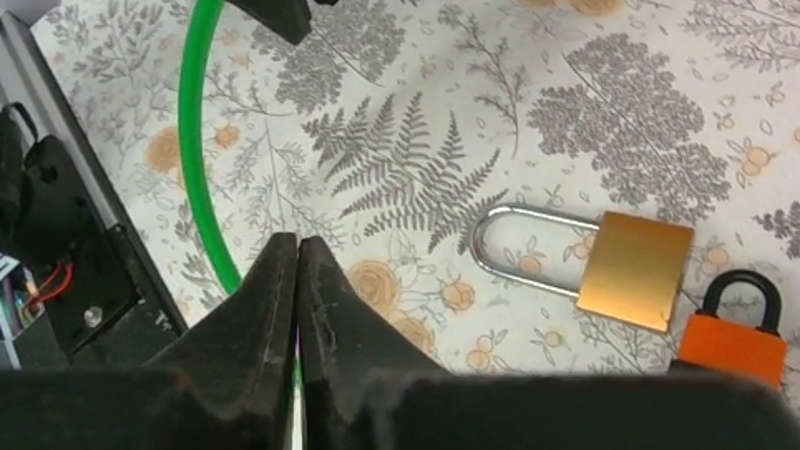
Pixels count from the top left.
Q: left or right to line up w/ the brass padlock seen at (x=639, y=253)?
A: right
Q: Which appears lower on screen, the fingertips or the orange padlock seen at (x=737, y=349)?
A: the orange padlock seen at (x=737, y=349)
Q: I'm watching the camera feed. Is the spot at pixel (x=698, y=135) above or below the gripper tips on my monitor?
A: above
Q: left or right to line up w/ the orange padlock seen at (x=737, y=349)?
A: right
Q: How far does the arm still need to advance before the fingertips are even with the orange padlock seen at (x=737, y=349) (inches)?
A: 2.5 inches
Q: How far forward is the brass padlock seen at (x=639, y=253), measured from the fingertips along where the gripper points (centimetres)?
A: 12.0 centimetres
